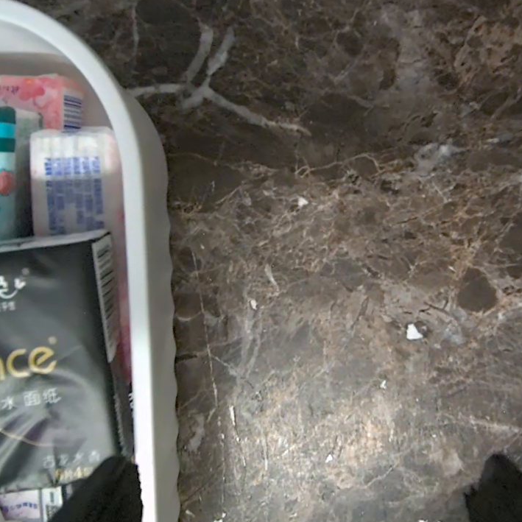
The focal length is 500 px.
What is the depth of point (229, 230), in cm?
20.6
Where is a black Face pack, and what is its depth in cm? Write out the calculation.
Location: (13, 300)
Endpoints: (10, 241), (39, 488)
Size in pixels = √((39 − 10)² + (488 − 241)²) = 249 px
True size ≈ 6.3 cm
Depth = focal length × true size ÷ size in pixels = 500 × 6.3 ÷ 249 = 12.7 cm
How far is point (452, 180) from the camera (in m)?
0.20
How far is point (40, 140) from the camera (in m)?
0.15
